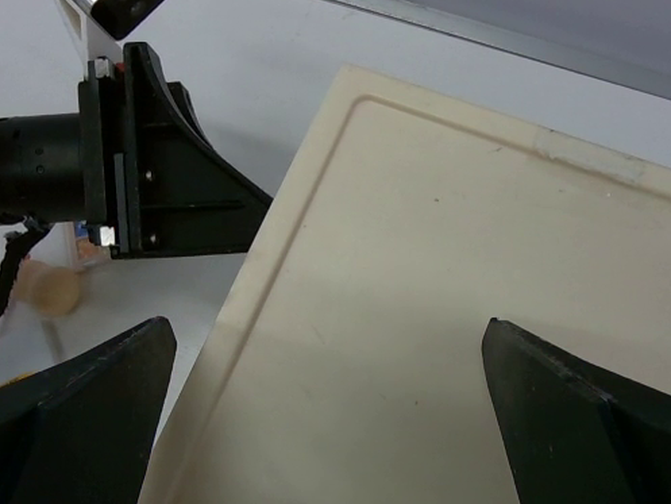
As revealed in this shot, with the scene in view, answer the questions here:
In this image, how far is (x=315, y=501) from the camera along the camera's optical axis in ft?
0.46

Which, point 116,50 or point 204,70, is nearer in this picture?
point 116,50

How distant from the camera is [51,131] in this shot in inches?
10.01

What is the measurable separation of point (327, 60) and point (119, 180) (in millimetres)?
274

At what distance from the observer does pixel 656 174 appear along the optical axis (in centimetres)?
16.3

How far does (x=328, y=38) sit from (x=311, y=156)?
33.4cm

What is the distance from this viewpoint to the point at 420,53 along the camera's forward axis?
18.02 inches

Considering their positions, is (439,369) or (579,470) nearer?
(579,470)

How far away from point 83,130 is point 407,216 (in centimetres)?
16.4

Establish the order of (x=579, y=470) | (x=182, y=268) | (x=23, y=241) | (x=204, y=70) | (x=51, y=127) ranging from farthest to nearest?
(x=204, y=70) → (x=182, y=268) → (x=23, y=241) → (x=51, y=127) → (x=579, y=470)

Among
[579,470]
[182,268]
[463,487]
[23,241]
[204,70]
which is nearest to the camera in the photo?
[579,470]

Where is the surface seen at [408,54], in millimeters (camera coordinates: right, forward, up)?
(62, 458, 169)

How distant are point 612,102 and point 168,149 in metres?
0.36

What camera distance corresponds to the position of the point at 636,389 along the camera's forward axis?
0.09 m

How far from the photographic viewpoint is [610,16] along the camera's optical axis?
42.2 cm

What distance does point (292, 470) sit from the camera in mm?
144

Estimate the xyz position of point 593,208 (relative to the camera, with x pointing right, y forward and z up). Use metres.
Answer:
(0.078, 0.163, 0.013)

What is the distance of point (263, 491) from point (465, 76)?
1.293ft

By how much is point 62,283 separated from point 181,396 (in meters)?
0.29

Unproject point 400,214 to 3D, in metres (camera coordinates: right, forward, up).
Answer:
(0.020, 0.165, 0.012)

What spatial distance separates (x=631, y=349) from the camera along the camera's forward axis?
15.0 centimetres

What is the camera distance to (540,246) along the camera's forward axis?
0.16 metres

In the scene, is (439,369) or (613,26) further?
(613,26)
